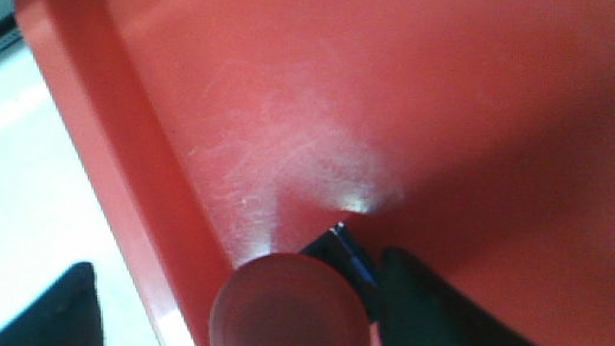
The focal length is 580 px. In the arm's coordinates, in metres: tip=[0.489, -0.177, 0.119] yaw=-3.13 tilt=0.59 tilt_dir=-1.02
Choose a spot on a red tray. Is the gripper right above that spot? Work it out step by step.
Red tray: pixel (373, 51)
Where the gripper would land: (251, 297)
Error right in the picture ≈ 0.022 m
Error up in the picture ≈ 0.070 m
Picture right, in the arm's axes = (cos(yaw), sin(yaw)) = (cos(-3.13), sin(-3.13)) = (-1.000, -0.012)
Picture up, in the arm's axes = (-sin(yaw), cos(yaw)) = (0.012, -1.000)
Move = error right × picture right + error up × picture up = 0.022 × (-1.000, -0.012) + 0.070 × (0.012, -1.000) = (-0.021, -0.070) m
Goal = tip + move = (0.489, -0.177) + (-0.021, -0.070) = (0.468, -0.247) m
Distance to move = √((-0.021)² + (-0.070)²) = 0.073 m
Lined up (within 0.02 m)? 0.073 ≥ 0.02, so no
